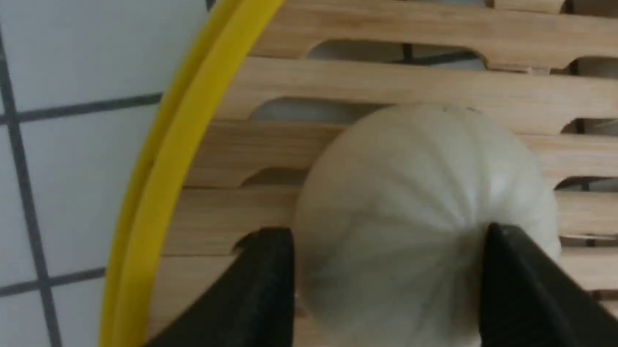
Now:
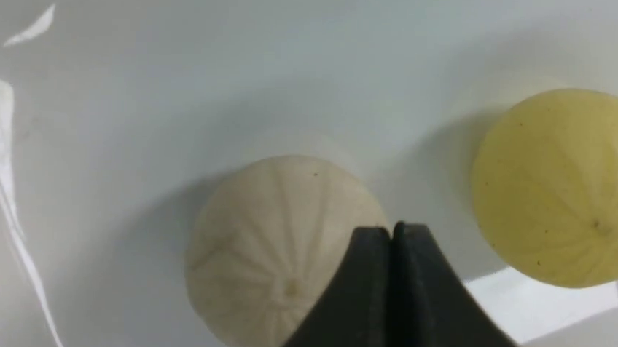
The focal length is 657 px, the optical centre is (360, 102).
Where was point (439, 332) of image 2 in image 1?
on the gripper
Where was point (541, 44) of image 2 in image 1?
out of view
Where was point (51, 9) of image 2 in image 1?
out of view
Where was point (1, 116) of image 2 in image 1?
out of view
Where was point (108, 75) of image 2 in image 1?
out of view
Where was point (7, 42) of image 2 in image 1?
out of view
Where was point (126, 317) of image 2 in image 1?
out of view
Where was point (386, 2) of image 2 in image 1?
out of view
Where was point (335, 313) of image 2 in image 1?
on the gripper
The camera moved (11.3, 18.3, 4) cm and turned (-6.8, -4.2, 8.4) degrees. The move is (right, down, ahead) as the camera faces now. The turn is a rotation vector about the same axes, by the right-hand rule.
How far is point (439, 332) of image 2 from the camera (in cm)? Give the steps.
Match in image 1: it moves with the camera, so can't triangulate
Estimated depth ≈ 8.1 cm
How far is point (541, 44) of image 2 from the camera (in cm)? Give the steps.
Match in image 1: out of view, so can't triangulate
Estimated depth ≈ 19.4 cm
